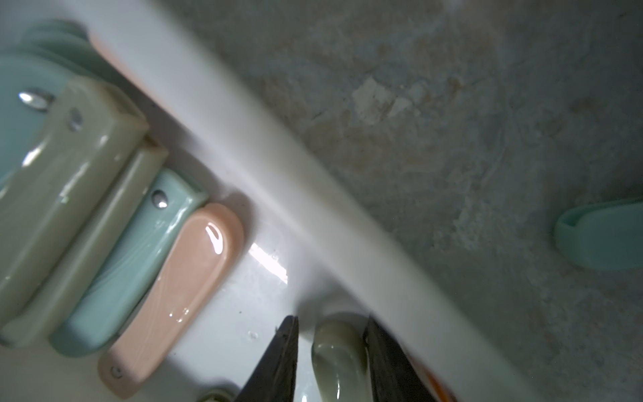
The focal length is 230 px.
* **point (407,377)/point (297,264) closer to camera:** Point (407,377)
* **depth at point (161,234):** 3.2 in
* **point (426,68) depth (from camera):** 3.1 in
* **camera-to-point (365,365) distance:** 3.6 in
